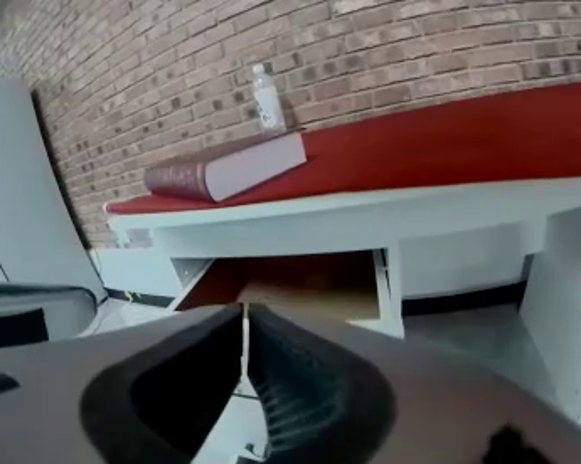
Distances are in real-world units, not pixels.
The segment joining the spot at x=271, y=184 and the spot at x=96, y=185 has a length of 131.8 centimetres.
From the viewpoint of this photo, the spot at x=96, y=185 is 109.5 centimetres away.
Of the spot at x=271, y=184 and the spot at x=364, y=98, the more remote from the camera is the spot at x=364, y=98.
In this image, the depth of the spot at x=324, y=212 is roughly 27.3 centimetres.
The distance separating the spot at x=100, y=100 and the spot at x=324, y=212 is roughly 121.1 centimetres.
The distance from the camera to the spot at x=100, y=100 exceeds that to the spot at x=268, y=31 by 21.8 centimetres.
